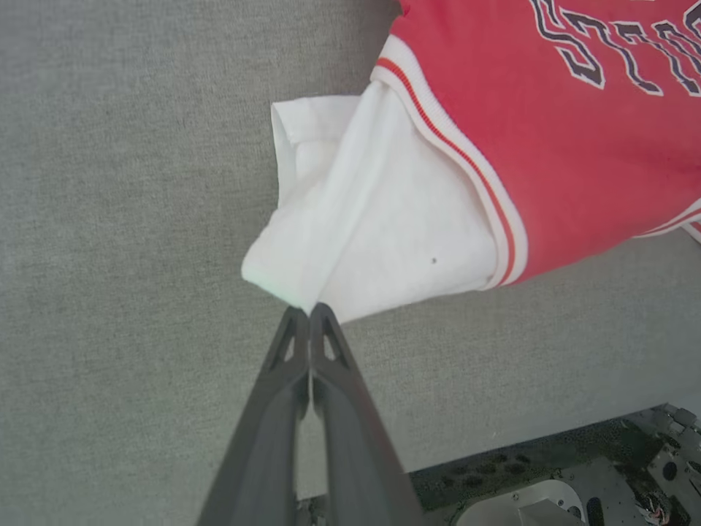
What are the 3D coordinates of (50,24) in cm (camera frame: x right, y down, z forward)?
(-14.5, -11.6, 15.0)

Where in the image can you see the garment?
(390, 219)

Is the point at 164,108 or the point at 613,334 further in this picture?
the point at 613,334

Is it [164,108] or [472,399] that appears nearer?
[164,108]

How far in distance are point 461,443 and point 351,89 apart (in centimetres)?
19.6

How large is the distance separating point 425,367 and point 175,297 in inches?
5.12

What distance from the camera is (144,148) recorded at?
157 millimetres

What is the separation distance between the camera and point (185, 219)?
162 millimetres

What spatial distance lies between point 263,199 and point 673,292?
0.236 meters

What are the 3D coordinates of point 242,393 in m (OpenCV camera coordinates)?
(-0.054, 0.065, 0.175)

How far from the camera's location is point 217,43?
16.7cm

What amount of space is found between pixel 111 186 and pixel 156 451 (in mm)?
130

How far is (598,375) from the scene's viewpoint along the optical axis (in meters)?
0.208

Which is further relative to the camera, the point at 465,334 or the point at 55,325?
the point at 465,334

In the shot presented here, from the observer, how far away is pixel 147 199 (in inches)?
6.19

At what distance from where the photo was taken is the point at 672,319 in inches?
8.43

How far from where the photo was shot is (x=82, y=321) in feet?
0.498

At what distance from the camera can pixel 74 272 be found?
0.150 meters
